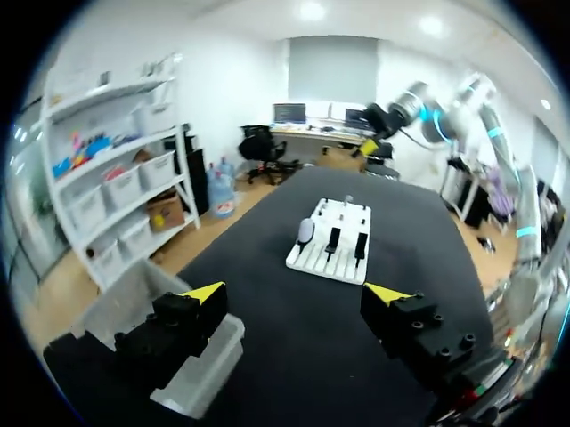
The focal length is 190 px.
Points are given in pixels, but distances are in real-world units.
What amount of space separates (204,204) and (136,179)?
93.5 cm

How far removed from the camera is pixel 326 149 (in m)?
1.70

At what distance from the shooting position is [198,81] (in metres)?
1.54

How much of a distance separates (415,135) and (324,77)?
170.3cm

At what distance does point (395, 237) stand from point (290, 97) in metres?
3.16

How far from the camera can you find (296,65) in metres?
2.41

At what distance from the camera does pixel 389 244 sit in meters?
0.41

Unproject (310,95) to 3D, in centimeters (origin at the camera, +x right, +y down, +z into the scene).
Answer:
(27.5, -200.6, 262.2)

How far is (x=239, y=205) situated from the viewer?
2.05m

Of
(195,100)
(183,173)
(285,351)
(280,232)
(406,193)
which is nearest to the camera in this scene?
(285,351)

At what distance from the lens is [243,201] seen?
7.033ft

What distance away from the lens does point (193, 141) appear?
5.509 feet

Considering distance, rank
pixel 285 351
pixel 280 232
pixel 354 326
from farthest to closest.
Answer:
pixel 280 232 > pixel 354 326 > pixel 285 351

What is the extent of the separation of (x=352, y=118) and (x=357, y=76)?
0.76m

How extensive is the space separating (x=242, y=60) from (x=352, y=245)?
2.95 m

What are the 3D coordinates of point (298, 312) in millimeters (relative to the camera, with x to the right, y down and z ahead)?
(8, 153, 272)

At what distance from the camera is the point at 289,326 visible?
0.818 feet

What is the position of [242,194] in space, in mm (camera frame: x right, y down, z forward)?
(-644, -287, 2301)

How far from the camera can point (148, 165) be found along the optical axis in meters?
1.03

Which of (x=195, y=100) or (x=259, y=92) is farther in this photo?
(x=259, y=92)

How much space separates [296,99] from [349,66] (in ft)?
3.57

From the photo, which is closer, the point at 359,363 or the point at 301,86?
the point at 359,363

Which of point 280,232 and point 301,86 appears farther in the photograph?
point 301,86
